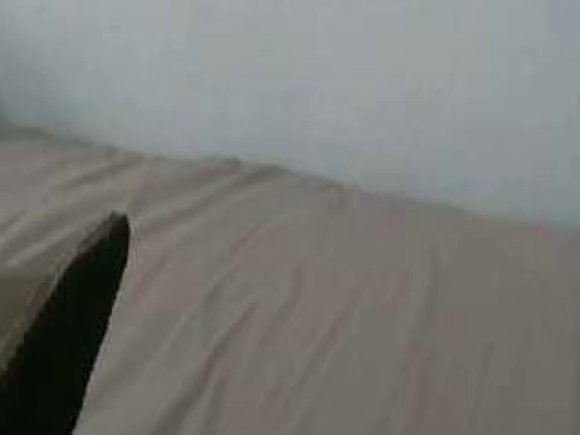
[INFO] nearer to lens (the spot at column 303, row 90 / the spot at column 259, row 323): the spot at column 259, row 323
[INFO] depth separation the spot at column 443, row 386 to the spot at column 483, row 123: 17.7 cm
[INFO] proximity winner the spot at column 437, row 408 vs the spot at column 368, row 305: the spot at column 437, row 408
